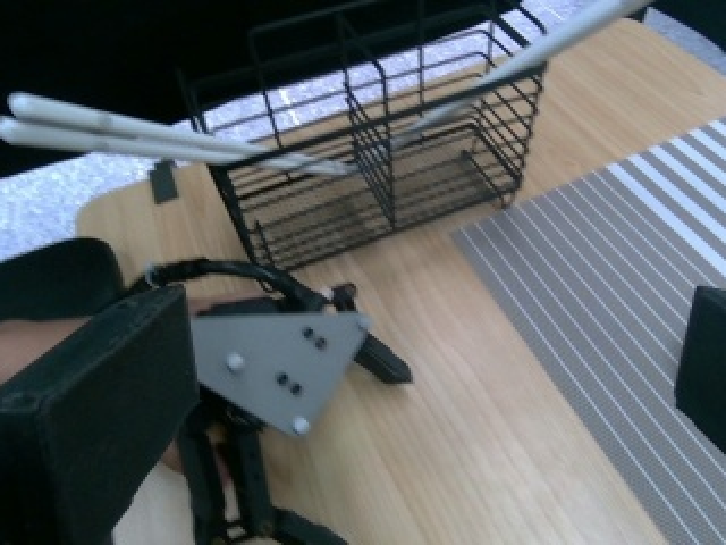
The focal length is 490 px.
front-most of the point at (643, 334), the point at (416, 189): The point at (643, 334)
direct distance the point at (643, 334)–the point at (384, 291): 17 cm
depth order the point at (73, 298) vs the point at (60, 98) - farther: The point at (60, 98)
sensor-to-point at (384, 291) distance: 35 cm
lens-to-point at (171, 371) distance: 8 cm
